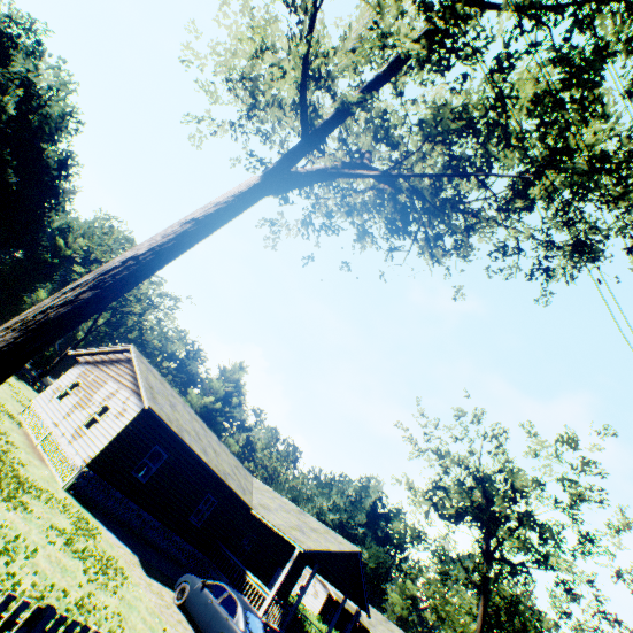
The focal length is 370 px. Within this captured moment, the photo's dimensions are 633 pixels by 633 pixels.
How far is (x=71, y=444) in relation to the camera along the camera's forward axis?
17.7m

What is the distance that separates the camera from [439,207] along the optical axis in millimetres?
13272

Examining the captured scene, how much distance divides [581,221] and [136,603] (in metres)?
17.6

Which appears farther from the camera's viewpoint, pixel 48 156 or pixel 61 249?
pixel 61 249

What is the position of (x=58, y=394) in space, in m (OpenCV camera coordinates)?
(-15.83, 4.71, 21.99)

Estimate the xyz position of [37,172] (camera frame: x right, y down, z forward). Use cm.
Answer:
(-4426, -2282, 5492)

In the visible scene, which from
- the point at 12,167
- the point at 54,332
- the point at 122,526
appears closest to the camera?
the point at 54,332

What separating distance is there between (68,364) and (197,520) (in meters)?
60.1

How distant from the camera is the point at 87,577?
32.6ft

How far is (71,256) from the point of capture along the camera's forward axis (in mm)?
73543

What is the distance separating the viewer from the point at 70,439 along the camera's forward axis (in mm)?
17976

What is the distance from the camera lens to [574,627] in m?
44.7

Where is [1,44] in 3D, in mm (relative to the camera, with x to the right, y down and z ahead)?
(-48278, -41765, 51837)

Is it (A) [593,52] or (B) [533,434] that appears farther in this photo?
(B) [533,434]

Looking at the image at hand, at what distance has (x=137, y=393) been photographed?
18.8 metres

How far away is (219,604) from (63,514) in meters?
6.29

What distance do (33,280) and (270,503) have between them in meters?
71.6

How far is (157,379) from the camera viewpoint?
2182cm

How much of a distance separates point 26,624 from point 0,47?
7776cm

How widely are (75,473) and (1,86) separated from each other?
6389cm

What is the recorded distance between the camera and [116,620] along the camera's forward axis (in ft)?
29.9

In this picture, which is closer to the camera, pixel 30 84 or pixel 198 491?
pixel 198 491

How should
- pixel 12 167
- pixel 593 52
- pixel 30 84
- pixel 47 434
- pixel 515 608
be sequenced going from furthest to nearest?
pixel 30 84
pixel 12 167
pixel 515 608
pixel 47 434
pixel 593 52
